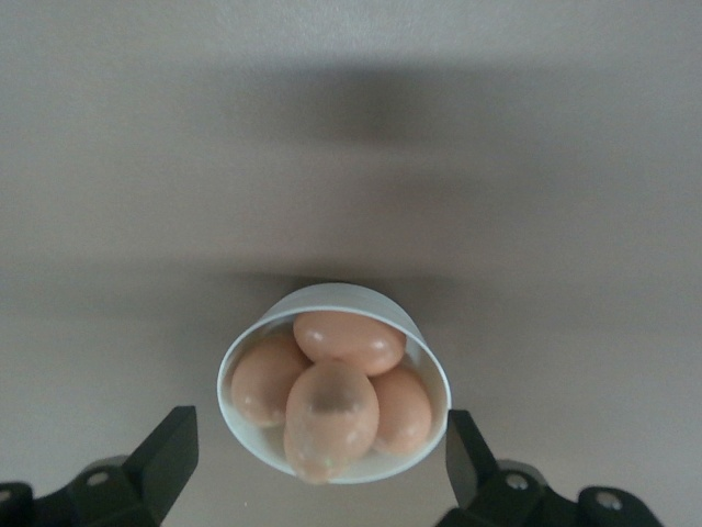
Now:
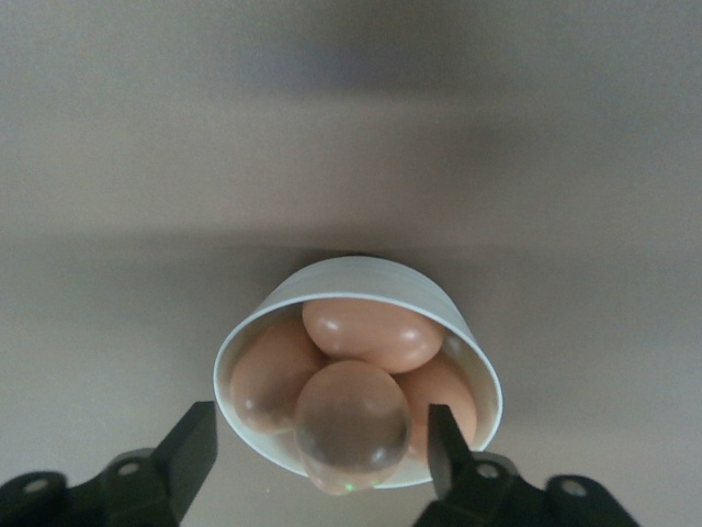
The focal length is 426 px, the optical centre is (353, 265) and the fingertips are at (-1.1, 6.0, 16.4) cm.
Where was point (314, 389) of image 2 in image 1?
[303, 382]
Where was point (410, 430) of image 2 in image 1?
[379, 423]
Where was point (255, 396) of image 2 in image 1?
[252, 394]
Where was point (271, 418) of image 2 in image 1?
[265, 412]
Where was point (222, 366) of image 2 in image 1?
[225, 369]
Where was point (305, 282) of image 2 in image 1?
[296, 301]
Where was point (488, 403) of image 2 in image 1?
[441, 404]
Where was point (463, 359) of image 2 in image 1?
[421, 368]
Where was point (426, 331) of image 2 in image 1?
[393, 341]
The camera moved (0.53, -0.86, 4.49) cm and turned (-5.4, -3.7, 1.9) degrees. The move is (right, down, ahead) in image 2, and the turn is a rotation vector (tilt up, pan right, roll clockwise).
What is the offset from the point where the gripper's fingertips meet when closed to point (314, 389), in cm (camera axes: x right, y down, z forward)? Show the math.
Match in image 1: (303, 382)
Lens distortion: small
Corrected for the turn = (303, 382) rotated by (5.4, 3.7, -1.9) degrees = (335, 340)
Disparity in y = 340 - 389 = -49 px
Pixels from centre = 340 - 265 = 75 px
Depth = (focal length * move down - pixels from centre * move ahead) / disparity = (426 * (-0.86) - 75 * 4.49) / (-49) = (-366.36 - 336.75) / (-49) = -703.11 / (-49) = 14.3 cm
Right of the camera = (x - centre x) * depth / focal length = (314 - 353) * 14.3 / 426 = -1.3 cm
Down from the camera = (y - centre y) * depth / focal length = (389 - 265) * 14.3 / 426 = 4.2 cm
From the fingertips = (right, down, depth) - fingertips = (-1.3, 4.2, 14.3) - (-1.1, 6.0, 16.4) = (-0.2, -1.8, -2.1) cm
Between the fingers? no
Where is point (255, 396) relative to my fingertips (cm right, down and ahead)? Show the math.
Match in image 1: (252, 394)
Lens distortion: small
Corrected for the turn = (252, 394) rotated by (5.4, 3.7, -1.9) degrees = (286, 353)
Disparity in y = 353 - 396 = -43 px
Pixels from centre = 353 - 265 = 88 px
Depth = (focal length * move down - pixels from centre * move ahead) / disparity = (426 * (-0.86) - 88 * 4.49) / (-43) = (-366.36 - 395.12) / (-43) = -761.48 / (-43) = 17.7 cm
Right of the camera = (x - centre x) * depth / focal length = (255 - 353) * 17.7 / 426 = -4.1 cm
Down from the camera = (y - centre y) * depth / focal length = (396 - 265) * 17.7 / 426 = 5.4 cm
From the fingertips = (right, down, depth) - fingertips = (-4.1, 5.4, 17.7) - (-1.1, 6.0, 16.4) = (-3.0, -0.6, 1.3) cm
Between the fingers? maybe
